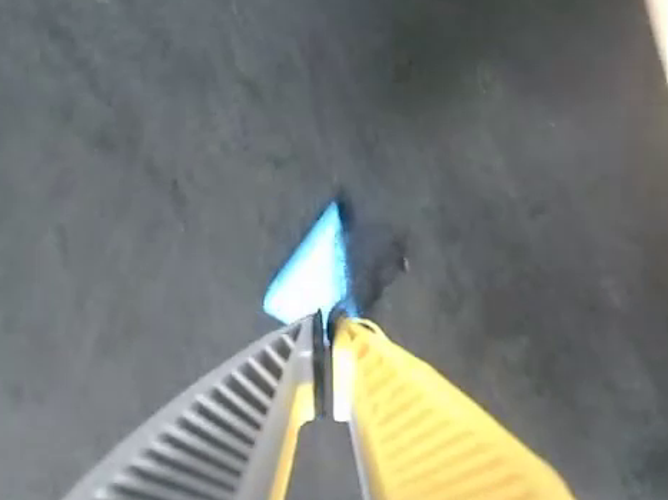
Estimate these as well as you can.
Estimate the extra distance from the camera to pixel [517, 409] compared with pixel [57, 152].
1. 1.2 in
2. 4.3 in
3. 1.8 in
4. 2.8 in
Answer:
1
Which is closer: pixel [198, 373], pixel [156, 70]?
1. pixel [156, 70]
2. pixel [198, 373]
Answer:
1
Along the viewing direction, how far away is the blue triangle at [311, 269]?
1. 6.8 in
2. 11.3 in
Answer:
1
Please report the distance between the lens and pixel [178, 155].
1. 6.6 in
2. 14.3 in
Answer:
1
Report the depth value at pixel [332, 176].
1. 11.0 in
2. 6.6 in
Answer:
2
Calculate the distance from pixel [517, 409] to the blue triangle at [311, 269].
1. 3.2 in
2. 5.3 in
Answer:
1
What is the distance between the camera and pixel [451, 29]?
1. 10.5 in
2. 5.9 in
Answer:
2
